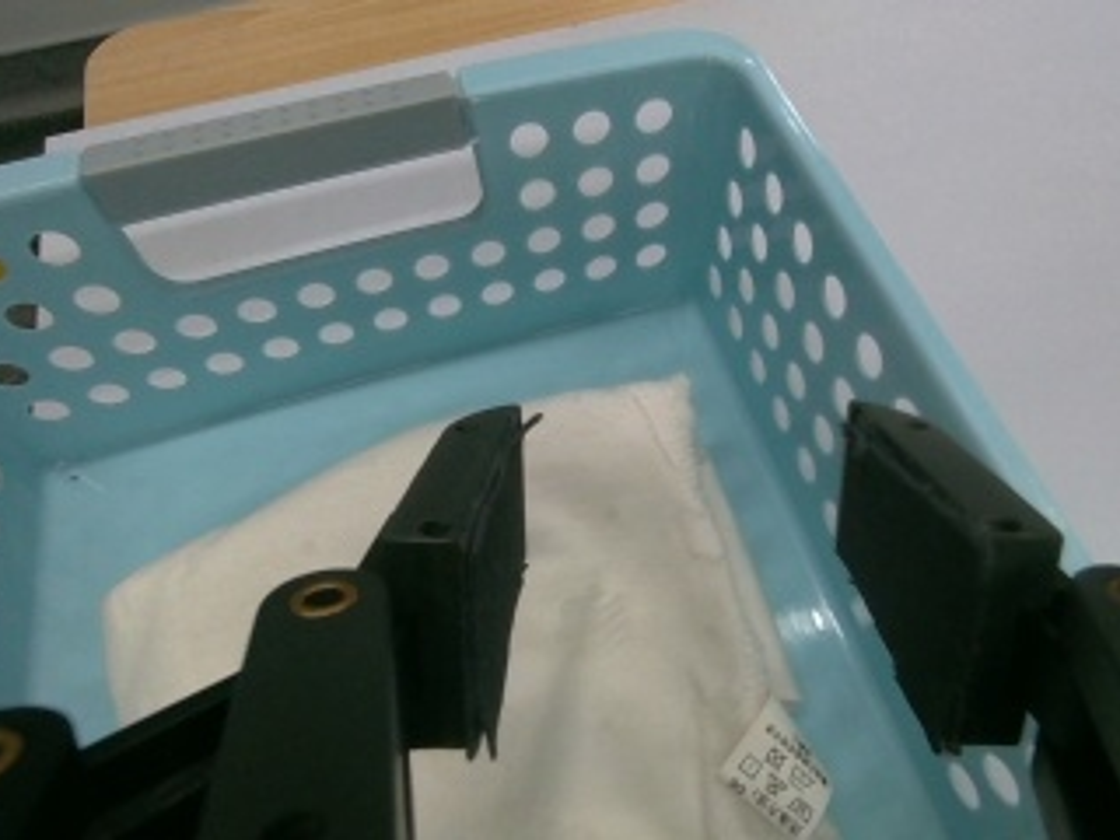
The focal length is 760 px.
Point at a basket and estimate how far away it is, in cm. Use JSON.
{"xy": [103, 400], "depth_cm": 19.8}
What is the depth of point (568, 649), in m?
0.154
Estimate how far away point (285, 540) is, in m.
0.148
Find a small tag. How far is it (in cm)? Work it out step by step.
Pixel: (771, 771)
Edges: (744, 736), (829, 804)
Size in the image = sqrt((829 - 744)**2 + (804 - 736)**2) = 109 px
Actual size ~ 2.0 cm
Depth = focal length * actual size / size in the image = 760 * 2.0 / 109 = 13.9 cm
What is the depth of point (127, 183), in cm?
15.6
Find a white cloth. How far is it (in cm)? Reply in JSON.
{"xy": [645, 670], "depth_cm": 15.6}
